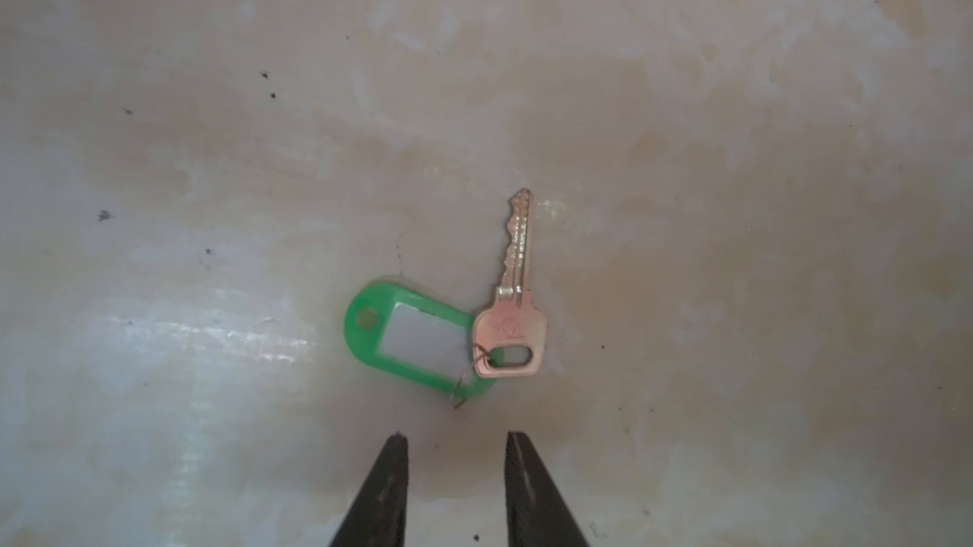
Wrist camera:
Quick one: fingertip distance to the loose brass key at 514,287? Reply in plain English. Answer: About 1.8 inches straight-line.
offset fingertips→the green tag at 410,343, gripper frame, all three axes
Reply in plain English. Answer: I'd say 0.5 inches to the left, 0.3 inches up and 1.1 inches forward.
